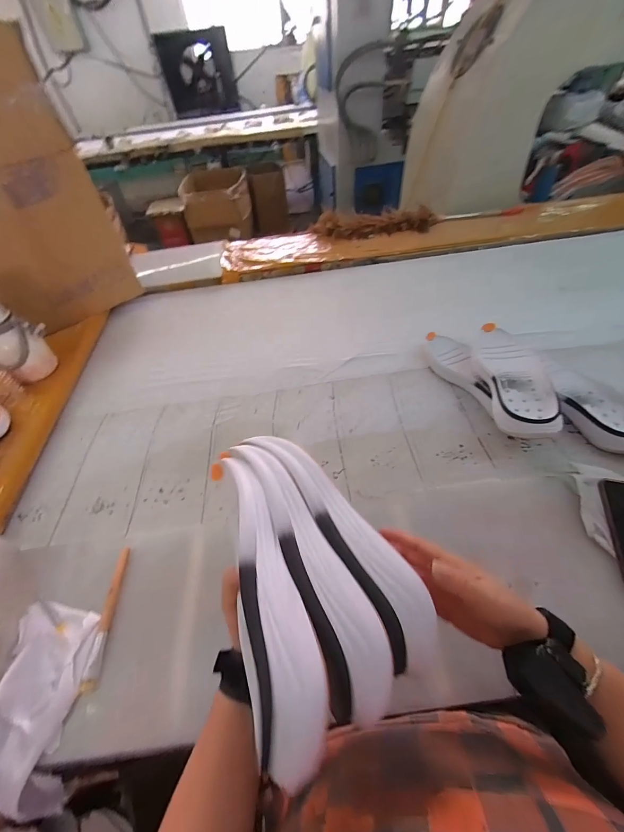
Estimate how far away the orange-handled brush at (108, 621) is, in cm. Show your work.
Edge pixels: (128, 547), (86, 692)
Actual size across the line of sight ≈ 20.5 cm
Size in the image = √((128 − 86)² + (692 − 547)²) = 151 px
Focal length ≈ 330 px
Depth = focal length × actual size ÷ size in the image = 330 × 20.5 ÷ 151 = 44.8 cm
